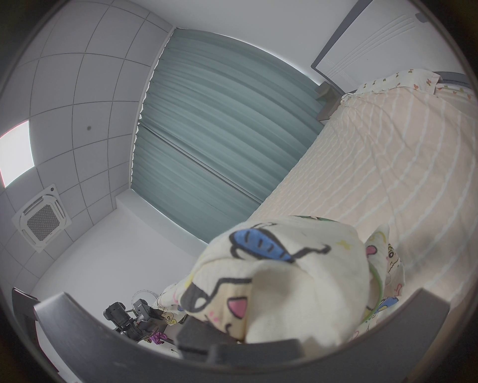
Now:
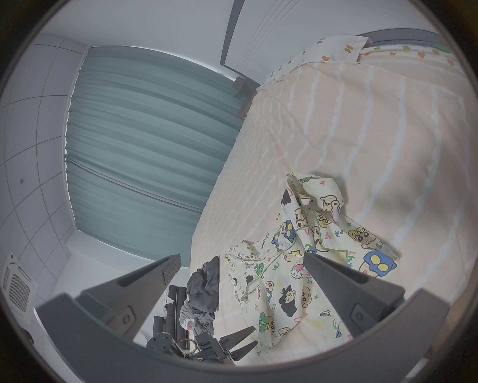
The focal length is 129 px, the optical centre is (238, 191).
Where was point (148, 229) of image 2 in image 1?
[201, 205]
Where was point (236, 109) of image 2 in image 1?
[315, 111]
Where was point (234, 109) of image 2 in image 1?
[314, 111]
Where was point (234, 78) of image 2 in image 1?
[319, 83]
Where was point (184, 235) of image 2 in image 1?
[233, 220]
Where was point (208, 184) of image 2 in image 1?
[275, 177]
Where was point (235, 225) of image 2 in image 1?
[322, 209]
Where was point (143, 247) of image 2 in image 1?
[189, 221]
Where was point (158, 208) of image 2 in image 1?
[218, 187]
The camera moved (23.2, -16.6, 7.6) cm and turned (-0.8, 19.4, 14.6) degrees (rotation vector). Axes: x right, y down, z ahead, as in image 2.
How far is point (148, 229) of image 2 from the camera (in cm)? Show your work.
In image 1: (201, 205)
Lens distortion: too large to triangulate
Depth ~ 184.3 cm
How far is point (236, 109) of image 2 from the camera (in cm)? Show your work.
In image 1: (315, 111)
Lens distortion: too large to triangulate
Depth ~ 138.4 cm
